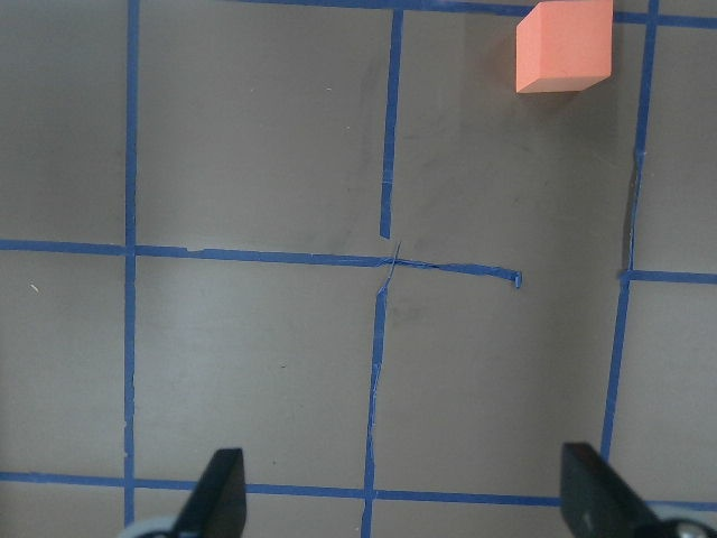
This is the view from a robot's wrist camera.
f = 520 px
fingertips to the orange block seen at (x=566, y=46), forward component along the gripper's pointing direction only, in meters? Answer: about 0.288 meters
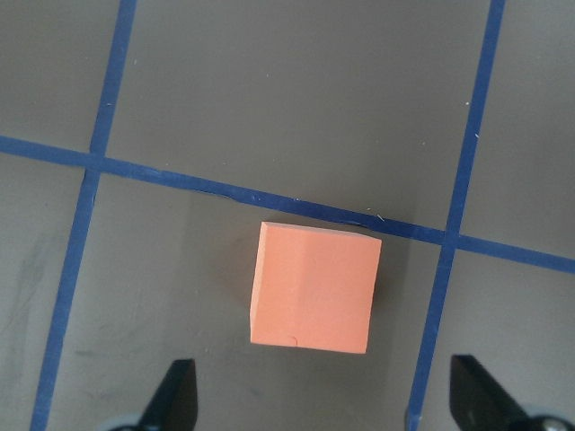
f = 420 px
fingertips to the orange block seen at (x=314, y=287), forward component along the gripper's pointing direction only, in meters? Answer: about 0.053 meters
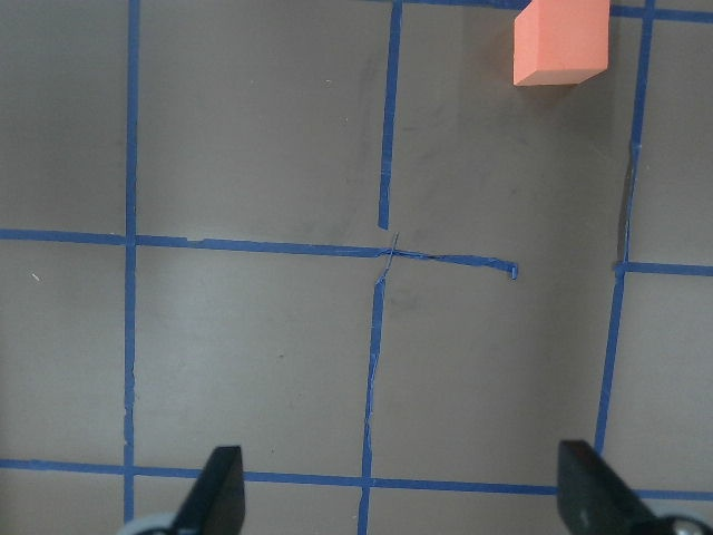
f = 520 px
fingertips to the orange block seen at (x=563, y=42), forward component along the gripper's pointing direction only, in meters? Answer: about 0.292 meters
